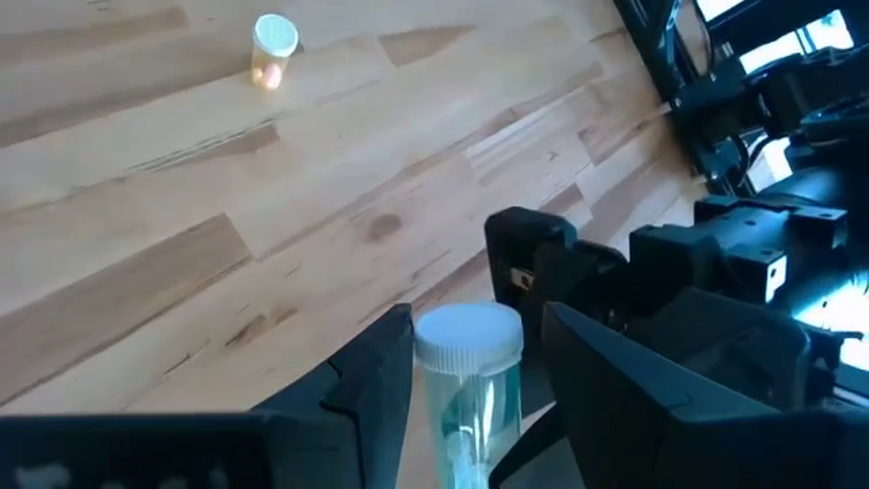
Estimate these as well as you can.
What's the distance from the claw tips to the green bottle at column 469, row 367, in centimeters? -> 1.2 centimeters
